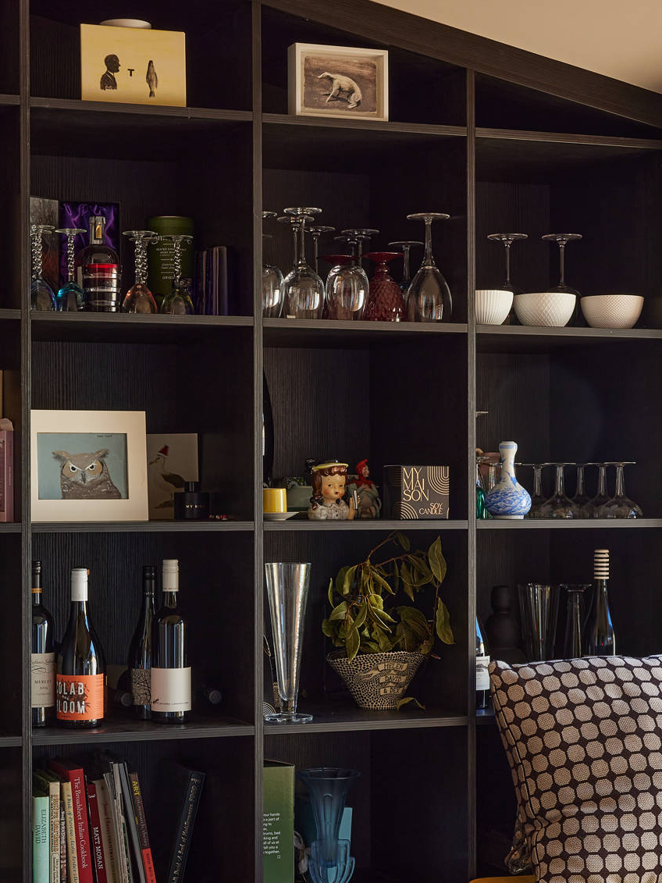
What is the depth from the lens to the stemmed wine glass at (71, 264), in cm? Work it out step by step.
Edge pixels: (70, 226), (69, 311)
Physical span parallel to the image plane ≈ 17.1 cm
Span in pixels = sqrt((70 - 69)^2 + (311 - 226)^2) = 85 px
Focal length ≈ 1490 px
Depth = focal length * physical span / span in pixels = 1490 * 17.1 / 85 = 299.8 cm
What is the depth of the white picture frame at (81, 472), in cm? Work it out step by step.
Edge pixels: (30, 465), (146, 465)
Physical span parallel to the image plane ≈ 24.2 cm
Span in pixels = 146 - 30 = 116 px
Depth = focal length * physical span / span in pixels = 1490 * 24.2 / 116 = 310.8 cm
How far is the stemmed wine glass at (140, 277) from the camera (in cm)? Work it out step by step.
Edge pixels: (140, 229), (140, 313)
Physical span parallel to the image plane ≈ 16.8 cm
Span in pixels = 313 - 229 = 84 px
Depth = focal length * physical span / span in pixels = 1490 * 16.8 / 84 = 298.0 cm
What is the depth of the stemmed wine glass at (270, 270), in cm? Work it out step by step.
Edge pixels: (272, 211), (272, 317)
Physical span parallel to the image plane ≈ 22.0 cm
Span in pixels = 317 - 211 = 106 px
Depth = focal length * physical span / span in pixels = 1490 * 22.0 / 106 = 309.2 cm
